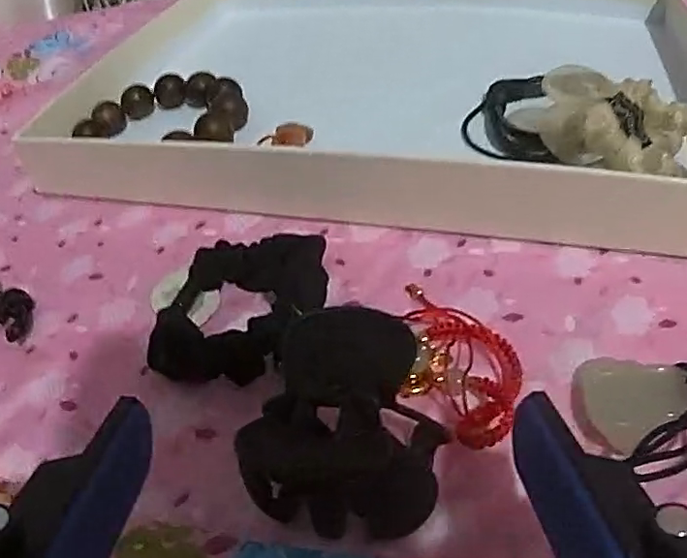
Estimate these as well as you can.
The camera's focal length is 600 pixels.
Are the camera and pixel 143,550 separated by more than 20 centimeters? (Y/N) N.
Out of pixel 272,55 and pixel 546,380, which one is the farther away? pixel 272,55
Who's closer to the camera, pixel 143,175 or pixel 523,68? pixel 143,175
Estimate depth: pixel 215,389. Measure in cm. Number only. 17.6
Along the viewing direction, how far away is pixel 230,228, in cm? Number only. 23.4
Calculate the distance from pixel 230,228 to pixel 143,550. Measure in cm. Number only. 13.3
